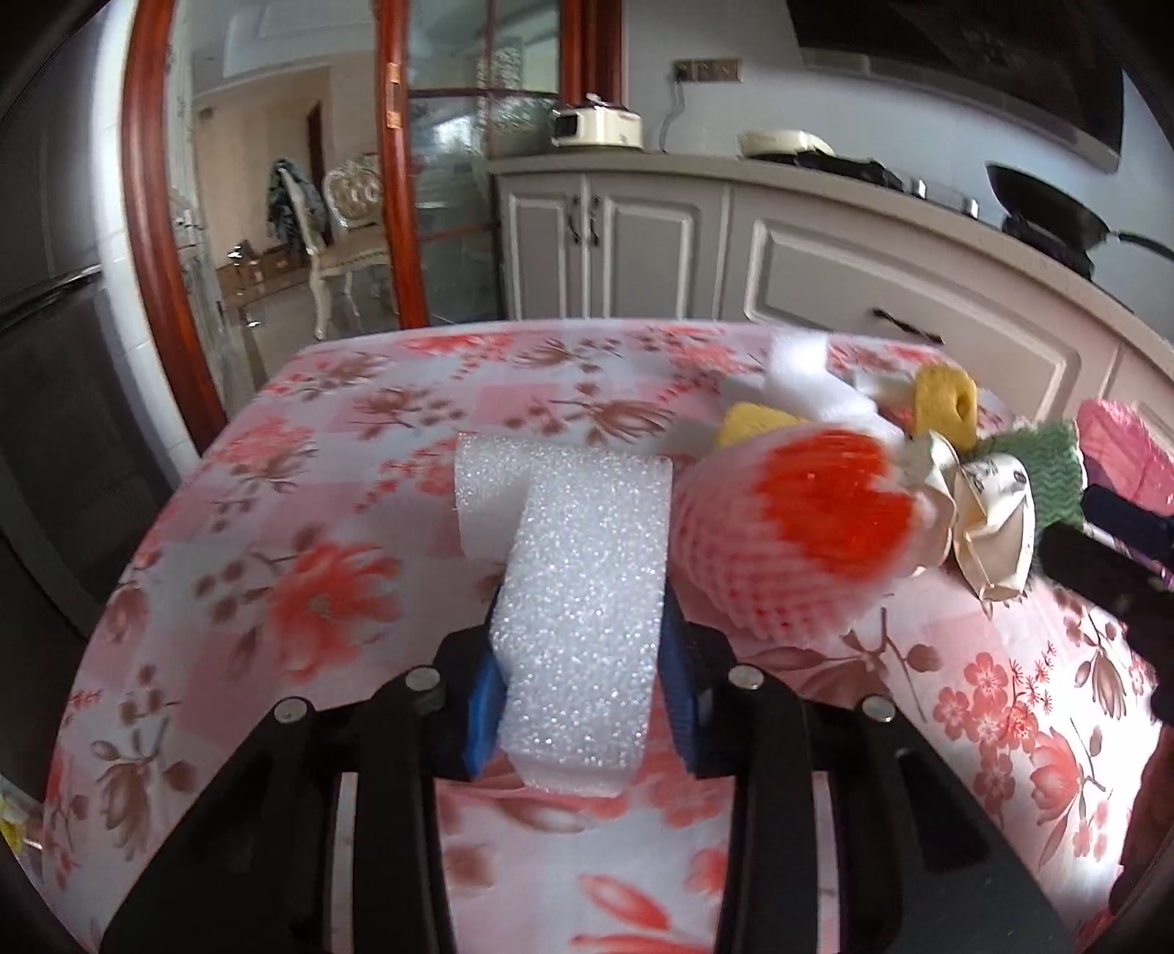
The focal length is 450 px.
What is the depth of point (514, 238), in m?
1.191
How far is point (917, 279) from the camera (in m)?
0.512
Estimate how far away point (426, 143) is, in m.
1.048
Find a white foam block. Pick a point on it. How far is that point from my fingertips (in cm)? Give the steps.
Where the fingertips would meet: pixel (583, 600), depth ≈ 13.1 cm
White foam block: pixel (577, 617), depth ≈ 9.0 cm
Forward = object depth - fingertip depth = 9.0 - 13.1 = -4.1 cm
Right of the fingertips ≈ -0.1 cm
Down from the fingertips ≈ -0.7 cm
Total distance = √(forward² + right² + down²) = √((-4.1)² + (-0.1)² + (-0.7)²) = 4.2 cm
